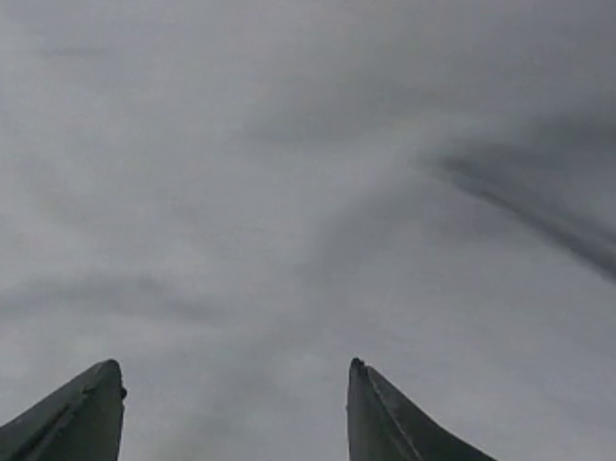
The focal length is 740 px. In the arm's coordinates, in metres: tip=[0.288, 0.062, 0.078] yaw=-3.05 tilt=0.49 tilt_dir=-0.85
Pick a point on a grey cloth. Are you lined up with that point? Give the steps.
Grey cloth: at (8, 116)
Going straight down, the gripper lands at: (315, 246)
Error right in the image ≈ -0.094 m
Error up in the image ≈ 0.031 m
Image right, in the arm's axes = (cos(yaw), sin(yaw)) = (cos(-3.05), sin(-3.05)) = (-0.996, -0.091)
Image up, in the arm's axes = (-sin(yaw), cos(yaw)) = (0.091, -0.996)
Move = error right * image right + error up * image up = -0.094 * (-0.996, -0.091) + 0.031 * (0.091, -0.996) = (0.096, -0.022) m
Target = tip + move = (0.288, 0.062) + (0.096, -0.022) = (0.384, 0.040) m
Distance to move = sqrt(0.096^2 + (-0.022)^2) = 0.098 m
Lined up (within 0.02 m)? 0.098 >= 0.02, so no
